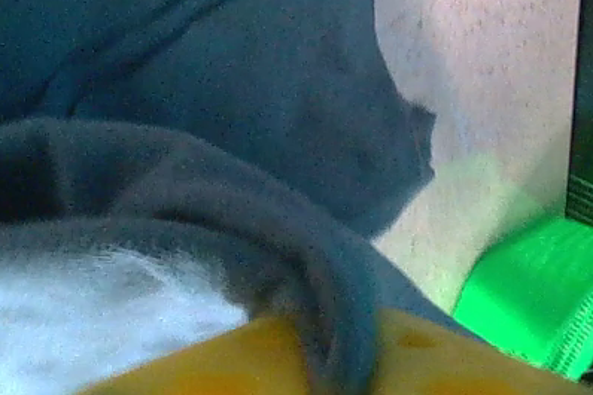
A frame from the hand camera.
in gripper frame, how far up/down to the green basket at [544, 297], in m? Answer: Shift 0.274 meters down.
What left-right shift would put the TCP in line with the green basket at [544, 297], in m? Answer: From here, 0.172 meters to the right.
